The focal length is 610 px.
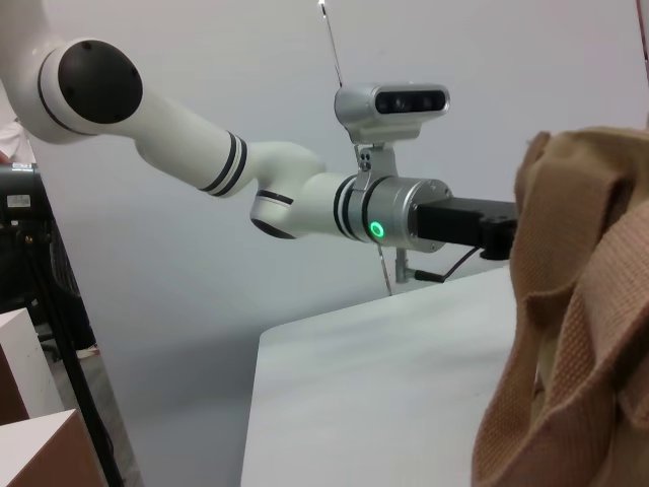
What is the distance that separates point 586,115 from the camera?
2.856 ft

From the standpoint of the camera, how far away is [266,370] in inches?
28.80

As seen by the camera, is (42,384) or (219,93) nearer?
(219,93)

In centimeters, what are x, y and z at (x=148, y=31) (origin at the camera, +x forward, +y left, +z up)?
(77.5, 22.9, 26.7)

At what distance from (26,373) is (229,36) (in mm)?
2521

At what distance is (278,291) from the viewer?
0.860 metres

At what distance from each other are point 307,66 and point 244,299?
1.071 ft

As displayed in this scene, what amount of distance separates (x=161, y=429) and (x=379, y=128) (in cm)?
56.6

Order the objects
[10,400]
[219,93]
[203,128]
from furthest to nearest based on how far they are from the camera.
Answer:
[10,400], [219,93], [203,128]

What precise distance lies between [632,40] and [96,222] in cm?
76.5

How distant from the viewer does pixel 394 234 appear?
1.757ft

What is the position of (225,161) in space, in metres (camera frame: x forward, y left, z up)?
(0.592, 0.102, 0.080)

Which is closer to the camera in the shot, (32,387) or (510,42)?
(510,42)

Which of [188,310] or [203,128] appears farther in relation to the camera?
[188,310]

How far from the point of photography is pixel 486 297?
80.0cm

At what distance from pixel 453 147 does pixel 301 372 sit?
1.252ft

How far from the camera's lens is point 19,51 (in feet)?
1.655

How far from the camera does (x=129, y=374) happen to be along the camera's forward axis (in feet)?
2.777

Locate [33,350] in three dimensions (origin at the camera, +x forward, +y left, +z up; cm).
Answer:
(296.7, 142.2, -50.6)

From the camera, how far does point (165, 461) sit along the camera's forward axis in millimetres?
876

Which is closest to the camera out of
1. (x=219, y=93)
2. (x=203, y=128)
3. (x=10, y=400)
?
(x=203, y=128)

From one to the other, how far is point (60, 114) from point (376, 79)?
0.443m

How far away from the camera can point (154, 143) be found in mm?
558
